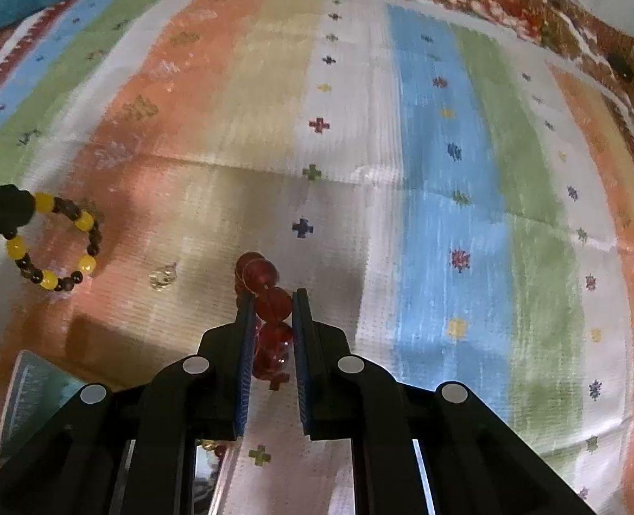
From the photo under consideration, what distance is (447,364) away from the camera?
0.236 meters

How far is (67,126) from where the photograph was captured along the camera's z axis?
0.272 m

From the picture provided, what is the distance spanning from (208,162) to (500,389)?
0.322 metres

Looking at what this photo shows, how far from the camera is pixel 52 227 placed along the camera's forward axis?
0.752ft

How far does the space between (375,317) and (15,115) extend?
492mm

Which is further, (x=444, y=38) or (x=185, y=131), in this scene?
(x=444, y=38)

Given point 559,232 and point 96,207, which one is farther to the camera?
point 559,232

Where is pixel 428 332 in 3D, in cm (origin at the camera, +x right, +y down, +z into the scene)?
(8.7, 5.9, 24.5)

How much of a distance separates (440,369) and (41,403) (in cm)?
29.2

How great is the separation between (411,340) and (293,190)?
154mm

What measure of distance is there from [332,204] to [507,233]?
17.6 centimetres

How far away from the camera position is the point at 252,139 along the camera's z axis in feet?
0.962

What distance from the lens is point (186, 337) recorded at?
0.730ft

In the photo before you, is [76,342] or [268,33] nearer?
[76,342]

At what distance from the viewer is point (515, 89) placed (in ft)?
1.285

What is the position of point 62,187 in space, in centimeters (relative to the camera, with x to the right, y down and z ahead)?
(-24.2, -6.2, 24.6)

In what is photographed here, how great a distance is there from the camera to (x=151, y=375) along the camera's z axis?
0.207 meters

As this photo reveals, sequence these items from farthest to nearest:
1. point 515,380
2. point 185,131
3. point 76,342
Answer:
point 185,131 → point 515,380 → point 76,342

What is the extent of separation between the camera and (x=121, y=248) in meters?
0.238

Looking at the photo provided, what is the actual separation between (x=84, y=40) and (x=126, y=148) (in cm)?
29.0

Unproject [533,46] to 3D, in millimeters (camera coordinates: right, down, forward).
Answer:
(463, -406, 473)

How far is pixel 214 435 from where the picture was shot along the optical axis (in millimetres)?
68

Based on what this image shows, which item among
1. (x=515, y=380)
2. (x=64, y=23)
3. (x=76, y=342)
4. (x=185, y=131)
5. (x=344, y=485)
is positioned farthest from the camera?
(x=64, y=23)
